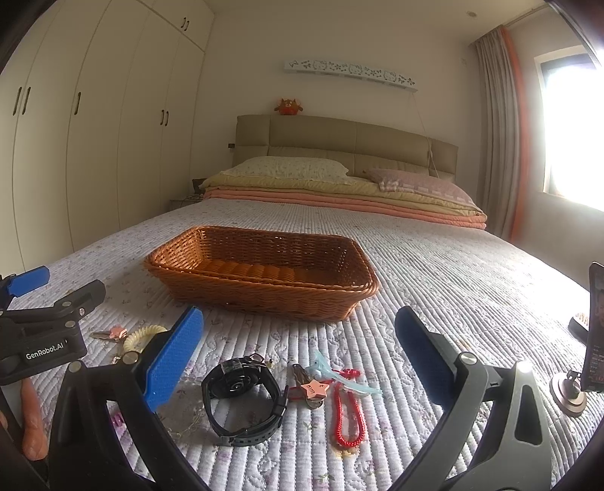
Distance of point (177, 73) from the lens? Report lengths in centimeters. About 132.5 centimetres
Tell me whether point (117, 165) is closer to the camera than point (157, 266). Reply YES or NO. NO
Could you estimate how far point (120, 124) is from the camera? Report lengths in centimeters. About 96.3 centimetres
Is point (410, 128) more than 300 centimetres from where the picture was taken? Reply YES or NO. NO
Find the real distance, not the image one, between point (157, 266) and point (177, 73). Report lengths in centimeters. About 200.2 centimetres
